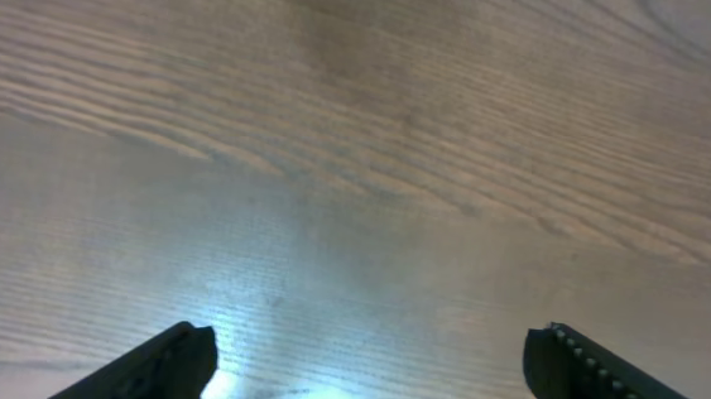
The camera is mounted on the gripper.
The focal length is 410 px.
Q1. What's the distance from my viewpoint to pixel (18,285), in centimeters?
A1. 33.1

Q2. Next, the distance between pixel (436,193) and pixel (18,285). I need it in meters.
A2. 0.349

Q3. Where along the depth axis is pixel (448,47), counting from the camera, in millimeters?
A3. 363

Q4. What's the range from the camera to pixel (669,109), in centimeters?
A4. 39.6

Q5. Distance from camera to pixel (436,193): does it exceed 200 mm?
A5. yes

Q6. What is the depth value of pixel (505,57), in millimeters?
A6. 371

